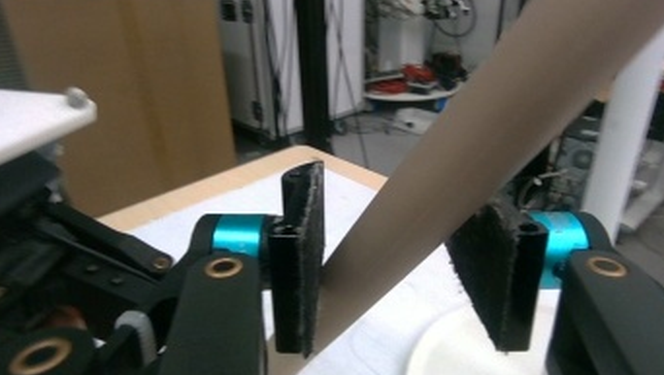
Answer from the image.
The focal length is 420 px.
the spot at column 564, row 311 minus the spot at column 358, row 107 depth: -2.69 m
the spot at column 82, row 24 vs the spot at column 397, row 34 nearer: the spot at column 82, row 24
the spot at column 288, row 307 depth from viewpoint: 0.08 m
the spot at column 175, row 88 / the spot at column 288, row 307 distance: 1.70 m
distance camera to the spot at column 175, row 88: 1.62 m
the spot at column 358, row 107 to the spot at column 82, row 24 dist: 1.72 m
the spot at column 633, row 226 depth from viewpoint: 1.51 m
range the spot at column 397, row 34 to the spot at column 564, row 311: 3.04 m
